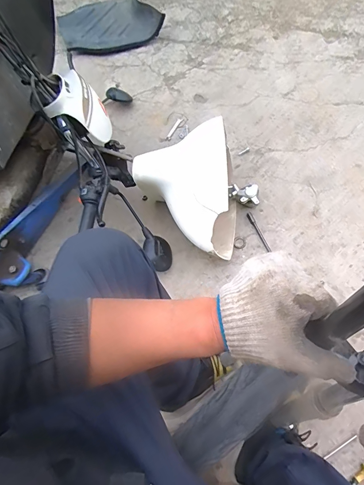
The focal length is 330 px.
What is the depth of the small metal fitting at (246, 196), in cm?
105.7
